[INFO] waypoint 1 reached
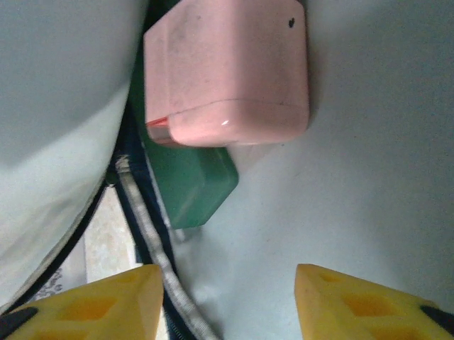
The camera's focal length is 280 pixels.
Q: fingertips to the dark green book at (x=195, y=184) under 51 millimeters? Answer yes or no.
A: No.
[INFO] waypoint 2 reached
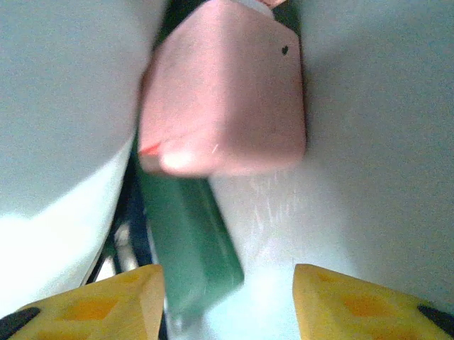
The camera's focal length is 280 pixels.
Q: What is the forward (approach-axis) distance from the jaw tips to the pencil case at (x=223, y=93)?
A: Something like 34 millimeters.
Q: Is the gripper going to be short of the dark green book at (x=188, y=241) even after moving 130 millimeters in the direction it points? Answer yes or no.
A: No.
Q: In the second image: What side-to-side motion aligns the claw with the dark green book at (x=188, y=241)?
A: 25 millimeters to the left or so.
